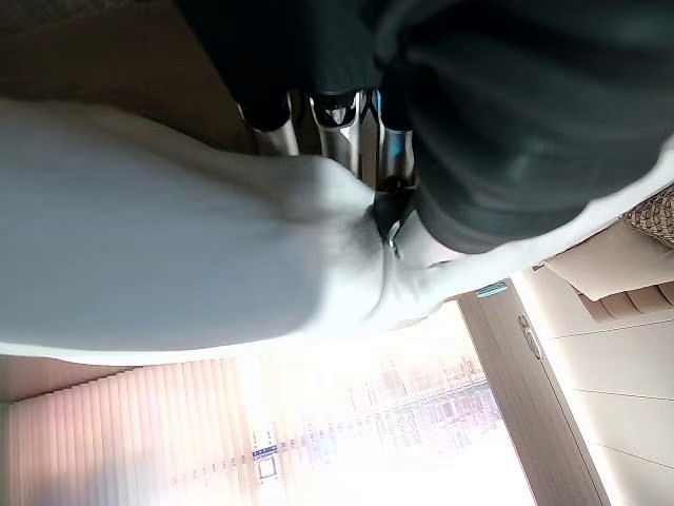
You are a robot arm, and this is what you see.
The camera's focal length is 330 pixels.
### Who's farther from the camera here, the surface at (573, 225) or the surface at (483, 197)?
the surface at (573, 225)

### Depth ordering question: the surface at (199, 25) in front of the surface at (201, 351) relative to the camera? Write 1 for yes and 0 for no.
1

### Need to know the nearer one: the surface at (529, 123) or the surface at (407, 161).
the surface at (529, 123)

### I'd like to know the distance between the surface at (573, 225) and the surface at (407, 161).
about 0.085 metres

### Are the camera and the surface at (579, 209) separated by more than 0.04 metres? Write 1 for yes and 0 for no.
1

